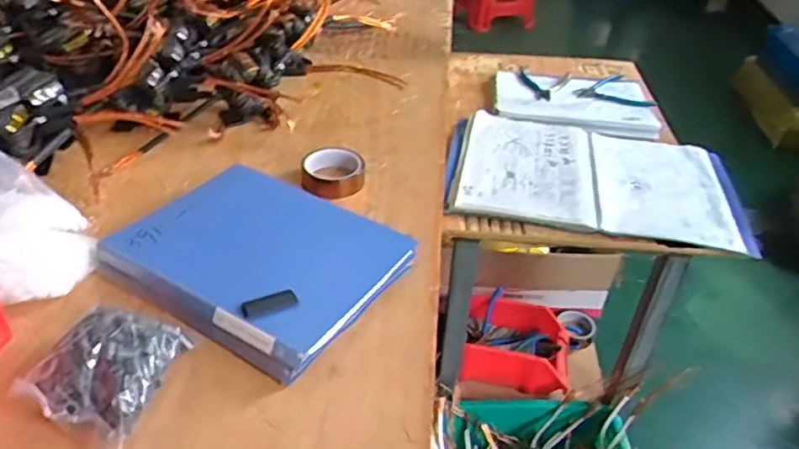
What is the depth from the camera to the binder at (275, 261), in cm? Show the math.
Edge pixels: (97, 257), (416, 243)
Real size parallel to the image plane ≈ 39.5 cm
Apparent size = √((416 − 97)² + (257 − 243)²) = 319 px
Focal length ≈ 630 px
Depth = focal length × real size / apparent size = 630 × 39.5 / 319 = 78.0 cm
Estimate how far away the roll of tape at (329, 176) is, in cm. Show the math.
Edge pixels: (301, 173), (364, 173)
Real size parallel to the image plane ≈ 9.5 cm
Apparent size = 364 − 301 = 63 px
Depth = focal length × real size / apparent size = 630 × 9.5 / 63 = 95.0 cm
